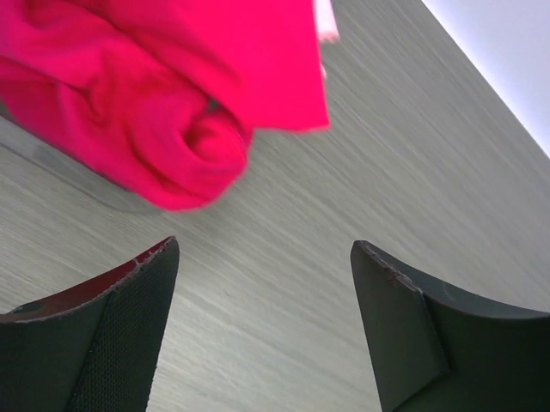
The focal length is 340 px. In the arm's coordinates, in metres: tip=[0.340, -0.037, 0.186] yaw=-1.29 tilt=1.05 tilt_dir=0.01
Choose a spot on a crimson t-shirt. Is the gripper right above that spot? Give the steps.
Crimson t-shirt: pixel (172, 120)
Spot straight below the gripper: (188, 247)
Offset right in the image ≈ -0.033 m
Offset up in the image ≈ 0.076 m
Image right, in the arm's axes = (cos(yaw), sin(yaw)) = (cos(-1.29), sin(-1.29)) = (0.277, -0.961)
Image up, in the arm's axes = (-sin(yaw), cos(yaw)) = (0.961, 0.277)
Move = offset right × image right + offset up × image up = -0.033 × (0.277, -0.961) + 0.076 × (0.961, 0.277) = (0.064, 0.053) m
New position = tip + move = (0.340, -0.037) + (0.064, 0.053) = (0.404, 0.016) m
Length of the move = √(0.064² + 0.053²) = 0.083 m
Lined up (within 0.02 m)? 0.083 ≥ 0.02, so no
